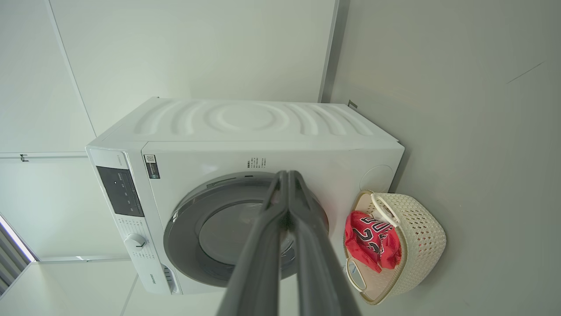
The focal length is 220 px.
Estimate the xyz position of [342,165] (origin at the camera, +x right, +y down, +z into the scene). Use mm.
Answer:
(168, -28, 574)

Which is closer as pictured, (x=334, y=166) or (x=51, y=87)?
(x=334, y=166)

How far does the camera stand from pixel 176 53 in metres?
0.935

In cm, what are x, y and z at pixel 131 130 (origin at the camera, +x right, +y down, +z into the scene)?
(-39.3, -12.2, 57.0)

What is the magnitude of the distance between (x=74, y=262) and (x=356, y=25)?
8.298 feet

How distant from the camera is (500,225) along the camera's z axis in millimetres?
376

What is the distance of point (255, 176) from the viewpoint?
54.5 centimetres

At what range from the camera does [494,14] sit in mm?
381

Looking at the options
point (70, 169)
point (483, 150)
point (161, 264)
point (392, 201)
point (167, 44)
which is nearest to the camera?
point (483, 150)

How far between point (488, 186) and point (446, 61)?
309 millimetres

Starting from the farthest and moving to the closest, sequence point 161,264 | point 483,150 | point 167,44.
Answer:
point 167,44 → point 161,264 → point 483,150

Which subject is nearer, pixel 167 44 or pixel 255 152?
pixel 255 152

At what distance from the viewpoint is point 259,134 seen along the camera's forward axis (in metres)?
0.611

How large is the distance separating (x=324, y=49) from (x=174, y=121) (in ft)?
2.379

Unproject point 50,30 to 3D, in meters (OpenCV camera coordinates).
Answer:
(-1.044, -0.668, 0.911)

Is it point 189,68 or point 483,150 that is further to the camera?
point 189,68

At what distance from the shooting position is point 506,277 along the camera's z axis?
360 millimetres

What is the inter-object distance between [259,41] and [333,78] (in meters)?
0.426

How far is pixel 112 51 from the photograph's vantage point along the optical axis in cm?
95.4

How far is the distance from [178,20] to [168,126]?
588 millimetres

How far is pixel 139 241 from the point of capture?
62.3 centimetres

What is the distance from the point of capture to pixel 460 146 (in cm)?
46.1

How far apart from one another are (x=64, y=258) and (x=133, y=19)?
1.897 m
